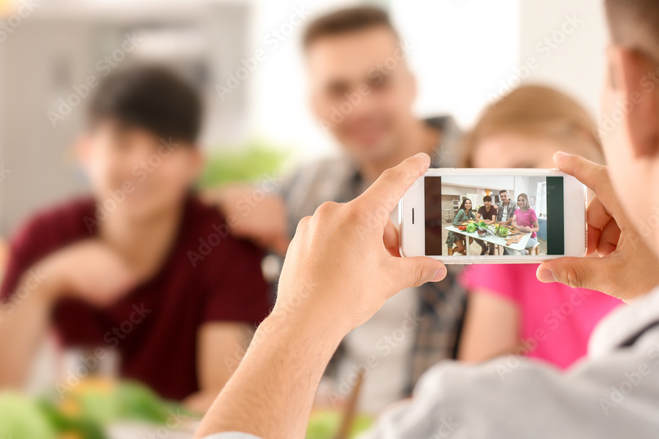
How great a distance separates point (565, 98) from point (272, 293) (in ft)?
1.78

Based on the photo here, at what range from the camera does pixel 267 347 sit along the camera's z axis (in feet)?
1.13

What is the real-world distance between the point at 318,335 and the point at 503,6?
1.02m

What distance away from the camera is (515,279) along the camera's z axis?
3.04 feet

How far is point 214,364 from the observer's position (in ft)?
3.32

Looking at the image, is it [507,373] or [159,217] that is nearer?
[507,373]

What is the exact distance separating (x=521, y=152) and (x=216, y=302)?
0.53 m

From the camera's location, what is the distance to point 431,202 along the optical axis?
18.7 inches

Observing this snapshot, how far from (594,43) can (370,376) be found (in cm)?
72

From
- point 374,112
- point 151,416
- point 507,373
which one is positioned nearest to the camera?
point 507,373

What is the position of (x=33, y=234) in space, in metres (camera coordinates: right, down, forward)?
(-0.52, 0.03, 1.09)

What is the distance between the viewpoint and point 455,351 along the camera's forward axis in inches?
42.1

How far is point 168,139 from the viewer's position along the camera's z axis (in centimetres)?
112

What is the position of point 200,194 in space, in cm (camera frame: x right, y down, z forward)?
(-23, -5, 114)

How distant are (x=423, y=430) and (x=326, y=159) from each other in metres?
1.04

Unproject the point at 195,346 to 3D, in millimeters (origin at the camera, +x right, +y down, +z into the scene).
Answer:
(-226, 213, 1059)

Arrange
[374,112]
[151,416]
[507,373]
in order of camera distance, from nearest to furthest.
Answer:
[507,373]
[151,416]
[374,112]

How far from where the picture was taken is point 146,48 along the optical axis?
1484mm

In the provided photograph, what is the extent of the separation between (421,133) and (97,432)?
0.78 m

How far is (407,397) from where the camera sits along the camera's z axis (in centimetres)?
109

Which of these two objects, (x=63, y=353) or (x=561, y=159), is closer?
(x=561, y=159)

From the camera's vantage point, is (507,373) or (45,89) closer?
(507,373)

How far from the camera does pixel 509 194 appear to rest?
1.55 feet
